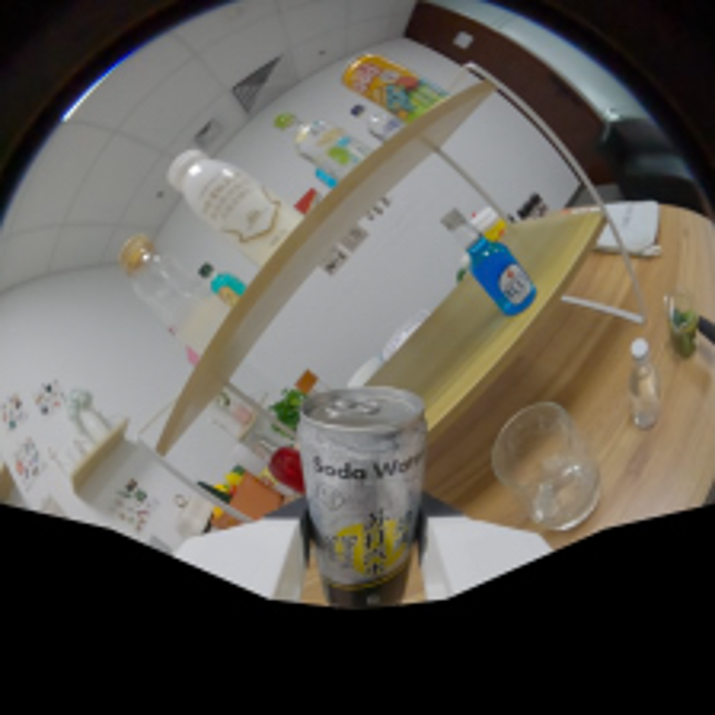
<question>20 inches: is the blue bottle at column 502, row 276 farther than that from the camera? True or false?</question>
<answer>False.</answer>
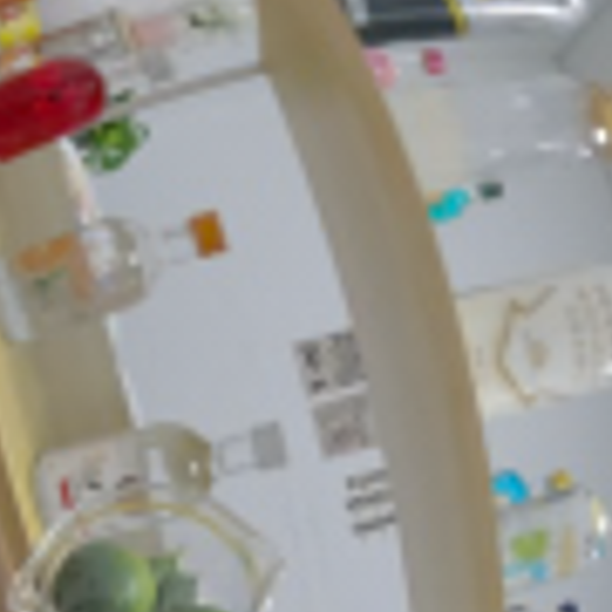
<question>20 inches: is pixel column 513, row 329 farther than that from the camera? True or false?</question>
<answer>False.</answer>
